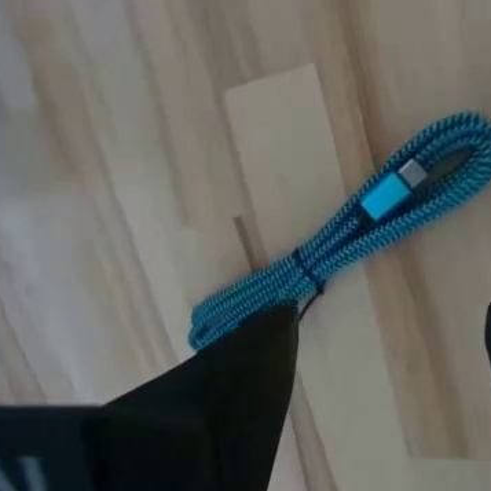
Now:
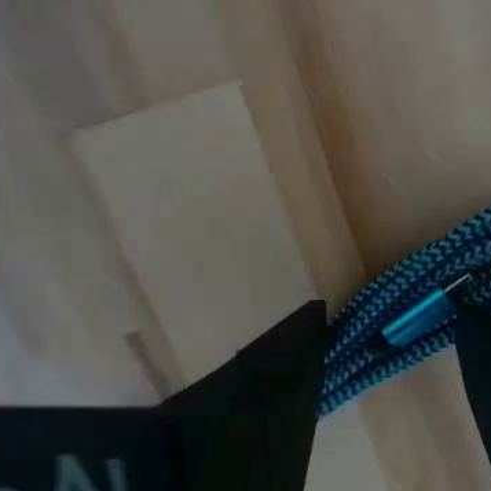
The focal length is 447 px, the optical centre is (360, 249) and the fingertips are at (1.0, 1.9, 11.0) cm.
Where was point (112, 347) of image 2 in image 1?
[224, 225]
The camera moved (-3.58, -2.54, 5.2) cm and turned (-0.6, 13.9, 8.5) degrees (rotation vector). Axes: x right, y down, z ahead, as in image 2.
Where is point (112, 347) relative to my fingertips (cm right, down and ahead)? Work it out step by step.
In image 1: (224, 225)
Lens distortion: small
Without the rotation = (224, 225) rotated by (0.6, -13.9, -8.5) degrees = (91, 249)
Disparity in y = 249 − 347 = -98 px
Pixels from centre = 249 − 249 = 0 px
Depth = (focal length × move down − pixels from centre × move ahead) / disparity = (447 × (-2.54) − 0 × 5.2) / (-98) = (-1135.38 − 0) / (-98) = -1135.38 / (-98) = 11.6 cm
Right of the camera = (x − centre x) × depth / focal length = (112 − 360) × 11.6 / 447 = -6.4 cm
Down from the camera = (y − centre y) × depth / focal length = (347 − 249) × 11.6 / 447 = 2.5 cm
From the fingertips = (right, down, depth) − fingertips = (-6.4, 2.5, 11.6) − (1.0, 1.9, 11.0) = (-7.4, 0.6, 0.6) cm
Would closing now pinch that exact spot? no
